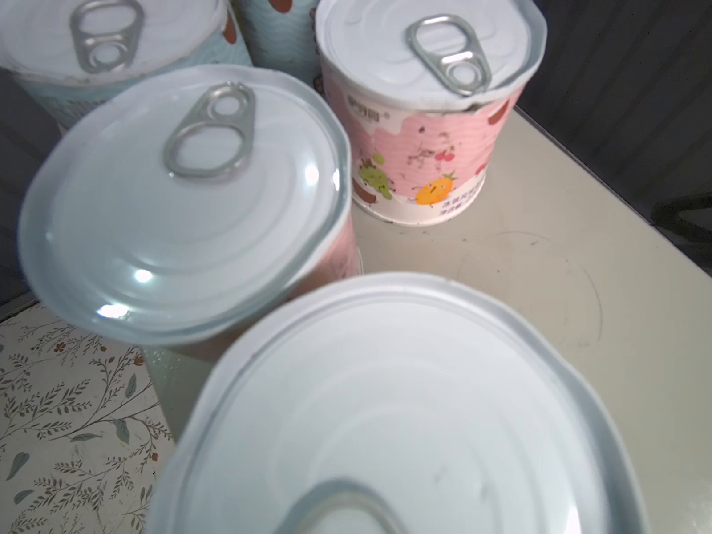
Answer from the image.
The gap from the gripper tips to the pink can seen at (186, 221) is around seventy-nine millimetres.
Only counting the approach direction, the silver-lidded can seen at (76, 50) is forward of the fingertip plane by forty-nine millimetres.
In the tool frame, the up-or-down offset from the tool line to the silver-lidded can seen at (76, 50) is one hundred two millimetres up.
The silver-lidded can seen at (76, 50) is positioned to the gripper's left.
